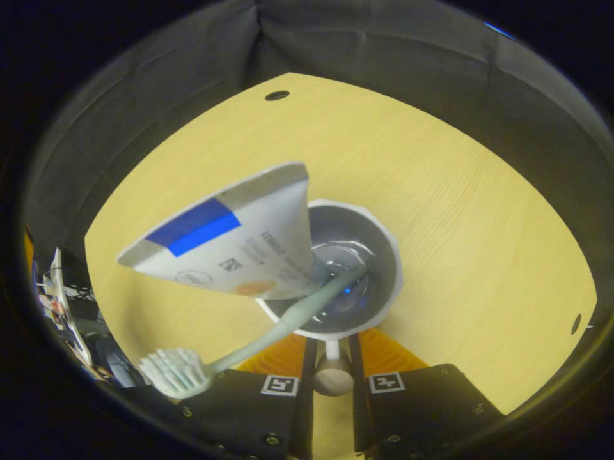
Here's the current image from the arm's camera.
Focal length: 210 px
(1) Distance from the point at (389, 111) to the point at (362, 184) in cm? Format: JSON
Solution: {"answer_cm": 20.3}
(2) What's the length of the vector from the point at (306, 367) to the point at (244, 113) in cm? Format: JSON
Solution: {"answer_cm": 45.7}
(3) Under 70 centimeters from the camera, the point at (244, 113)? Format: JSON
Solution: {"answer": true}
